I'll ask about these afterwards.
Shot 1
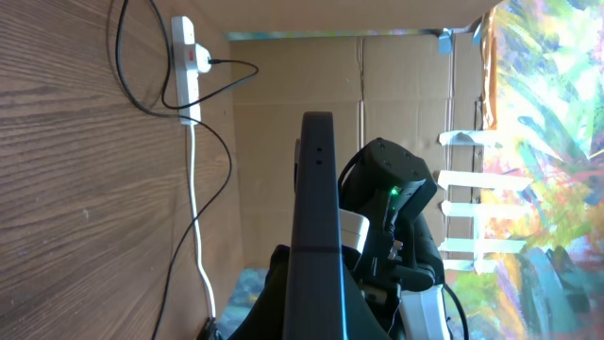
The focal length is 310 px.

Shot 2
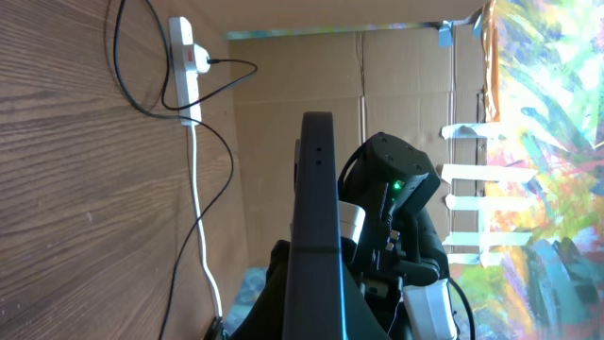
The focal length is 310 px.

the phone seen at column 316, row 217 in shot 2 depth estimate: 84 millimetres
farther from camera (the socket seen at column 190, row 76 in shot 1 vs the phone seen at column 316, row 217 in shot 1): The socket
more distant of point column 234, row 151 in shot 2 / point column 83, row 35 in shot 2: Point column 234, row 151 in shot 2
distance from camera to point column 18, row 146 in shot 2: 265 millimetres
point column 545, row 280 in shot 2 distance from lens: 1146 millimetres
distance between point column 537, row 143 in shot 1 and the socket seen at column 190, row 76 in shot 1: 1164 millimetres
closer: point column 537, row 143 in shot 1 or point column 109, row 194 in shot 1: Point column 109, row 194 in shot 1
